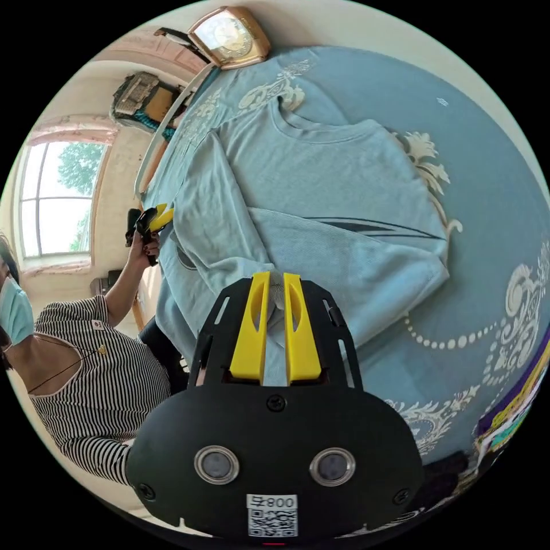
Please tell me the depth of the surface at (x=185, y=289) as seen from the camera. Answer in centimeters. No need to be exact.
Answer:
That's 48 centimeters.
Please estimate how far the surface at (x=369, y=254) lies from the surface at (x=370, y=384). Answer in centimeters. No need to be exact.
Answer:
23 centimeters
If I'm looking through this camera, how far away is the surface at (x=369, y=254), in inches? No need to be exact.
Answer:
It's about 8 inches away.
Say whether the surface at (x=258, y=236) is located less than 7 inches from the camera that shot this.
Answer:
No
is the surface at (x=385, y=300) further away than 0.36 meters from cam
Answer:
No
